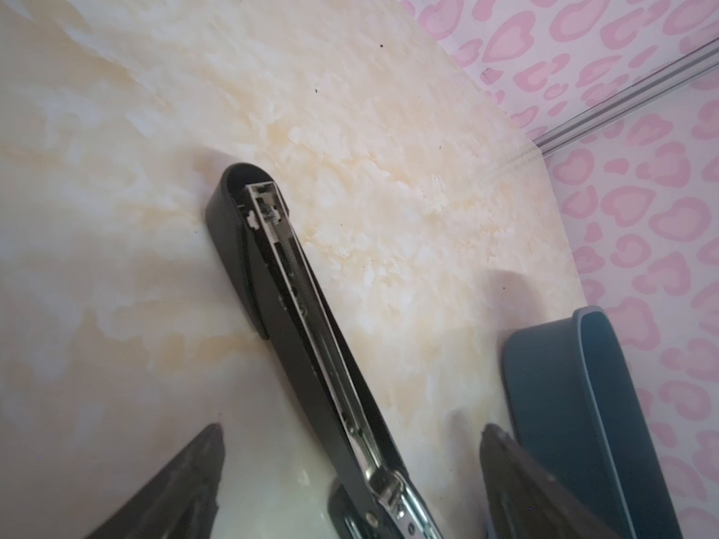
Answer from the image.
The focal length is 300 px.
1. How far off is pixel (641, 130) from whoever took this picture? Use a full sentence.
Pixel (641, 130) is at a depth of 587 mm.
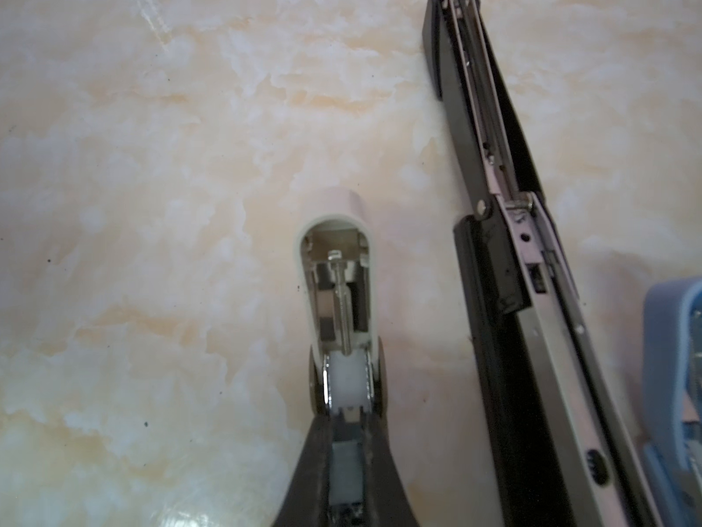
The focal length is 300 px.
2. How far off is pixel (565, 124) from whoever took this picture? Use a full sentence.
Pixel (565, 124) is at a depth of 167 mm.
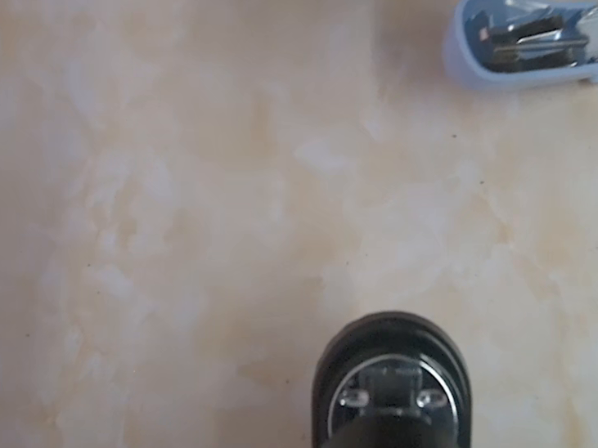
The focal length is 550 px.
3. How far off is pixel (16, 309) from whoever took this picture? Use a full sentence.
Pixel (16, 309) is at a depth of 217 mm.
